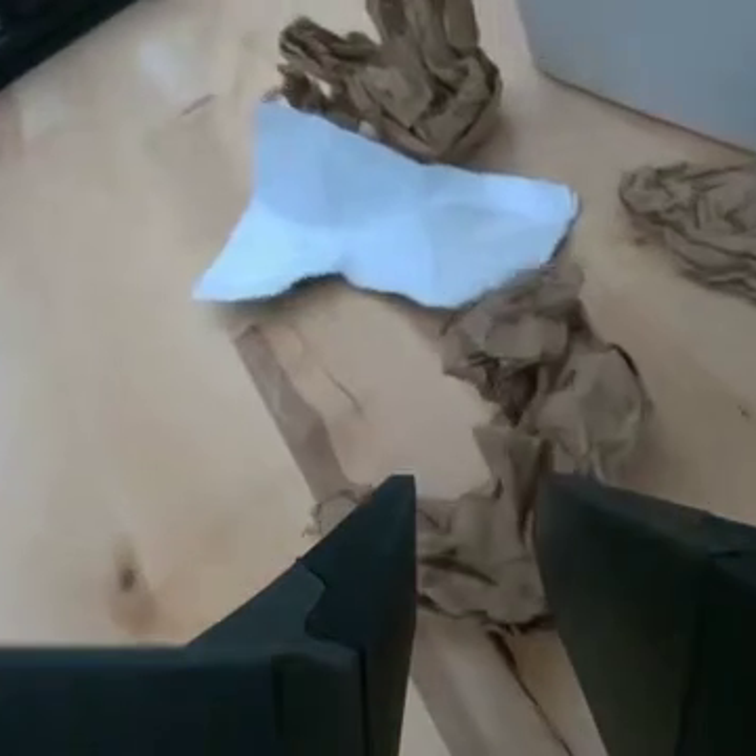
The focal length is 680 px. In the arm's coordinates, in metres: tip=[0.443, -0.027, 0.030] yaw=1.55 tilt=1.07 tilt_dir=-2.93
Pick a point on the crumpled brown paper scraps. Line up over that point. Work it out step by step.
Crumpled brown paper scraps: at (542, 431)
Going straight down, the gripper lands at: (511, 553)
Offset right in the image ≈ 0.012 m
Offset up in the image ≈ 0.016 m
Image right, in the arm's axes = (cos(yaw), sin(yaw)) = (cos(1.55), sin(1.55)) = (0.021, 1.000)
Image up, in the arm's axes = (-sin(yaw), cos(yaw)) = (-1.000, 0.021)
Move = offset right · image right + offset up · image up = 0.012 · (0.021, 1.000) + 0.016 · (-1.000, 0.021) = (-0.016, 0.012) m
Goal = tip + move = (0.443, -0.027) + (-0.016, 0.012) = (0.427, -0.015) m
Length of the move = √((-0.016)² + 0.012²) = 0.02000 m
Already lined up (within 0.02 m)? 0.02000 ≥ 0.02, so no
